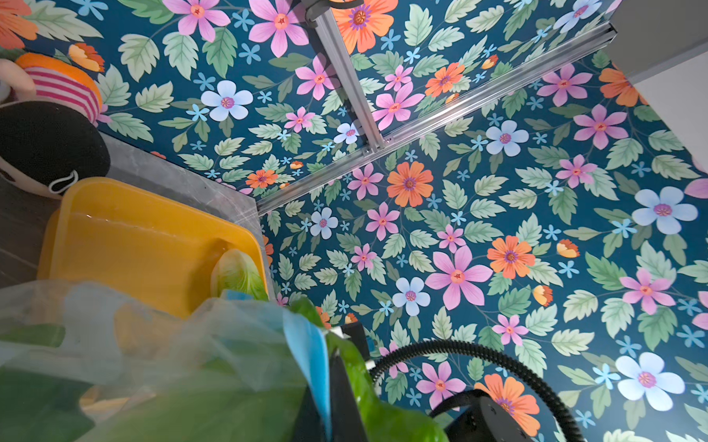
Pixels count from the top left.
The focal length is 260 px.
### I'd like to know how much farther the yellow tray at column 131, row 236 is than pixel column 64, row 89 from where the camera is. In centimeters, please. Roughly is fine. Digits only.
9

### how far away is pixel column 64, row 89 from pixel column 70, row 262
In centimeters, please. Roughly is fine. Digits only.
20

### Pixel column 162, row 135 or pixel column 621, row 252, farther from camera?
pixel column 621, row 252

